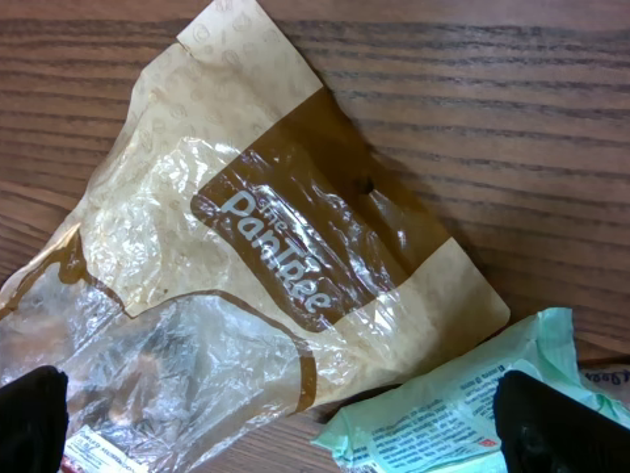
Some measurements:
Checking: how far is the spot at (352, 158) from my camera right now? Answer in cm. 15cm.
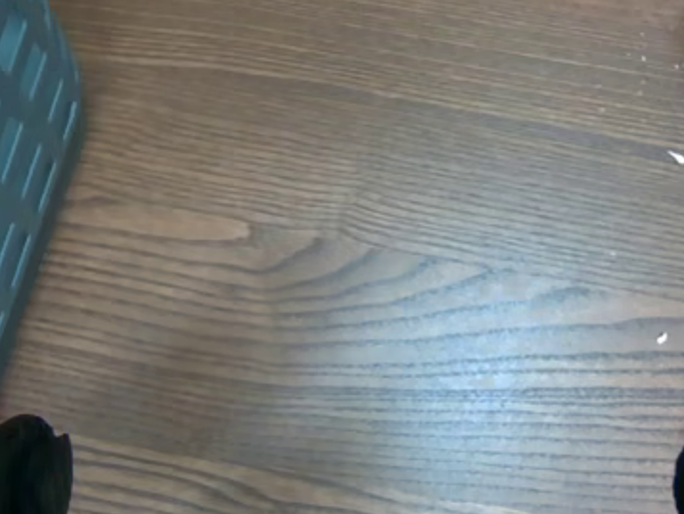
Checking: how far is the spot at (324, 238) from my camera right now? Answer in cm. 34cm.
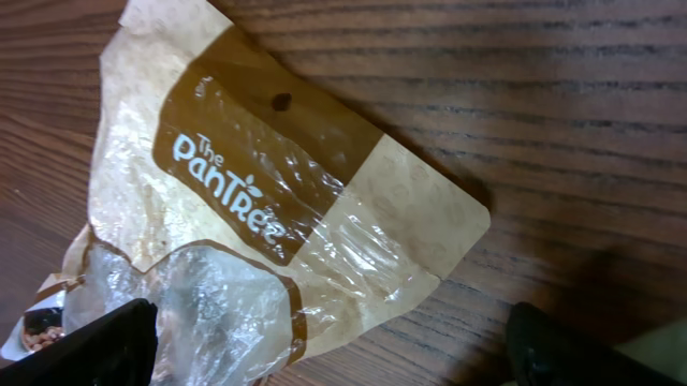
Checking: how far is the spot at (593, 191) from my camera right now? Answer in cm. 10cm.
